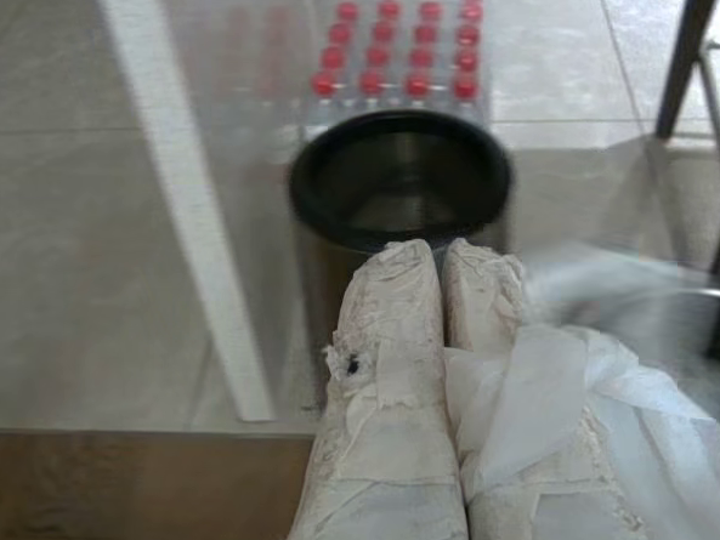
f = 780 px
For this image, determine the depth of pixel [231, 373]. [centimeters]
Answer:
84.1 centimeters
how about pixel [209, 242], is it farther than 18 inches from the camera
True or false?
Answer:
true
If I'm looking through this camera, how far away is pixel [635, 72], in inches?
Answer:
54.9 inches
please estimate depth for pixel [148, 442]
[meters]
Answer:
0.902 meters
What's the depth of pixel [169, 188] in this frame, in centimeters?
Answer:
66.7 centimeters
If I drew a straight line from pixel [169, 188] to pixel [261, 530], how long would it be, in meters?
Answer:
0.376 meters
